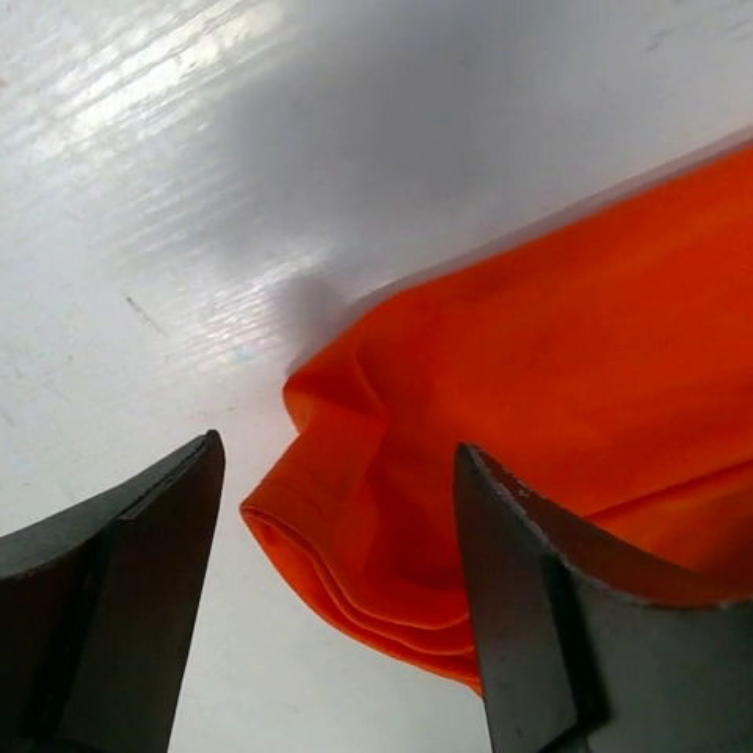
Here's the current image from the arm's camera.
Operator: How big is the gap between the gripper tips and the cloth at (658, 360)? Measure in mm. Number only.
Robot: 118
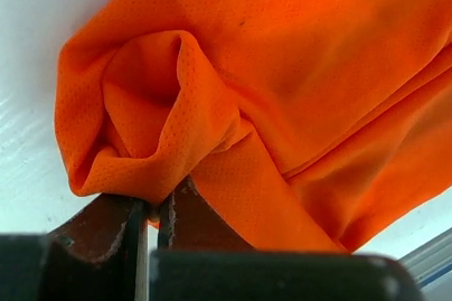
Operator: How big is the gap between the gripper tips and the cloth at (323, 56)? Measure in mm. Number only.
Robot: 67
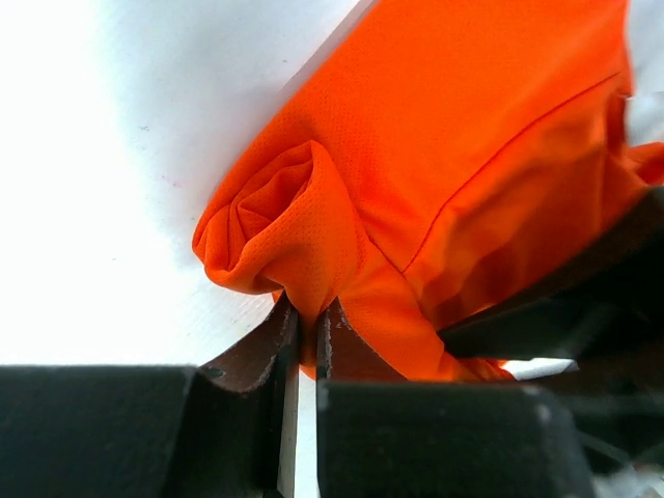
Operator: How big is the gap between the gripper tips and the cloth at (450, 158)? Measure in mm. Number only.
Robot: 86
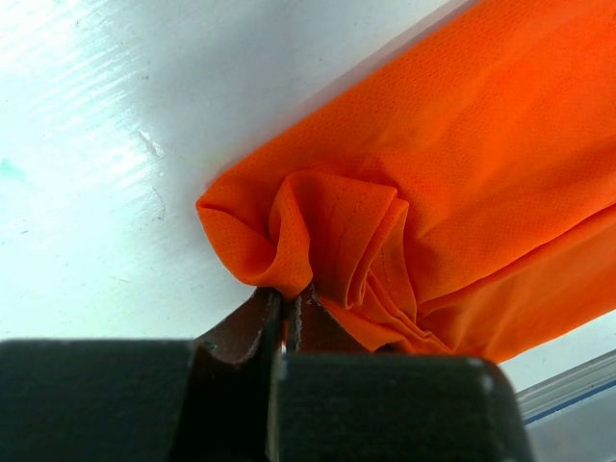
Operator: How big is the gap between the gripper tips and the cloth at (441, 199)? Measure in mm. Number only.
Robot: 65
